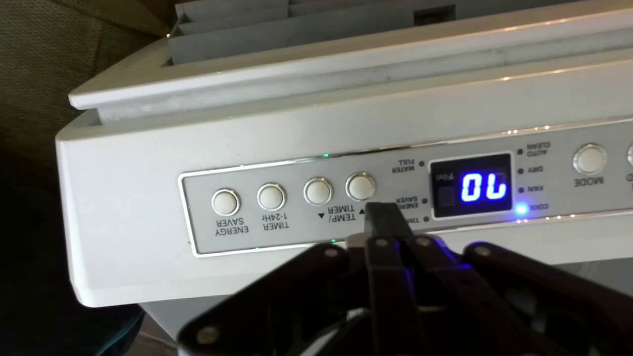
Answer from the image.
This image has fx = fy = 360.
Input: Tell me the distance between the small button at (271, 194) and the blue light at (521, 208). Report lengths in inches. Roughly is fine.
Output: 5
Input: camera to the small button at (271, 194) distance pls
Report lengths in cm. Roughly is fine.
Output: 20
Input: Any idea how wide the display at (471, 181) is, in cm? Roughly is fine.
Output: 4
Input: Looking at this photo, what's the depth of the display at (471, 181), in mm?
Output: 188
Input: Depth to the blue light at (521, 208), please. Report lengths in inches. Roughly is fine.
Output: 7
